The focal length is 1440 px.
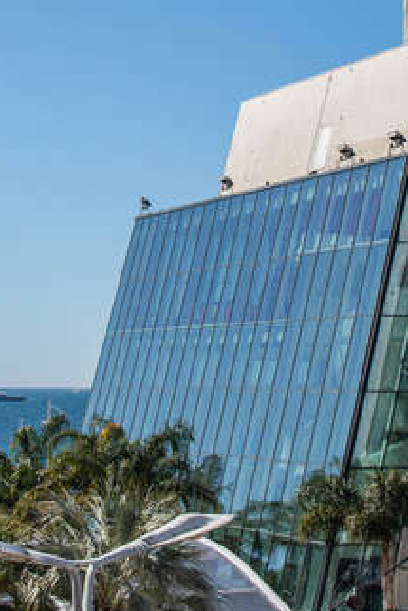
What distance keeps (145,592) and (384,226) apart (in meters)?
22.3

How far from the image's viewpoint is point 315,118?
183 feet

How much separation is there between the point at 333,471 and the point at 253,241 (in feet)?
38.9

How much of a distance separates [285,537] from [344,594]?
11.0ft

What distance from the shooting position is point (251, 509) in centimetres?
4657

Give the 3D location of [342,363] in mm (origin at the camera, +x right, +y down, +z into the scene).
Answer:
(4195, 1740, 44057)

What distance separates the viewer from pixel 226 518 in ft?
62.3

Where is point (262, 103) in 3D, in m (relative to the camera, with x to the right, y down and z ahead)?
(2.51, -8.58, 60.89)

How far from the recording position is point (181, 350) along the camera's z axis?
181 feet

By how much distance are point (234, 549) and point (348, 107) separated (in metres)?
17.2

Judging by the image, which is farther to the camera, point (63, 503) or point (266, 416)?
point (266, 416)

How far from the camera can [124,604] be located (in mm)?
23859

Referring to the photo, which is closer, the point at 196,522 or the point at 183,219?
the point at 196,522

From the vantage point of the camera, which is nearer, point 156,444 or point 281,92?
point 156,444

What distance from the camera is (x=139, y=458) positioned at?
1718 inches

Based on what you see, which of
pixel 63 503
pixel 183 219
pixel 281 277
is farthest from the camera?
pixel 183 219

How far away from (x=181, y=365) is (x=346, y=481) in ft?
47.0

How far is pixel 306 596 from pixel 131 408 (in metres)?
17.0

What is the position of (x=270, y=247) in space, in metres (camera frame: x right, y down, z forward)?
(2.33, -2.03, 50.59)

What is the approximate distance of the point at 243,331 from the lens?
167 feet

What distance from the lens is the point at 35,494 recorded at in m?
36.3

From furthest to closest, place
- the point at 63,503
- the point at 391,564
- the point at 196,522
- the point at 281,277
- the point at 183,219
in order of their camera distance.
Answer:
the point at 183,219
the point at 281,277
the point at 391,564
the point at 63,503
the point at 196,522

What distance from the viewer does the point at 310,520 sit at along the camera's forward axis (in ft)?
134
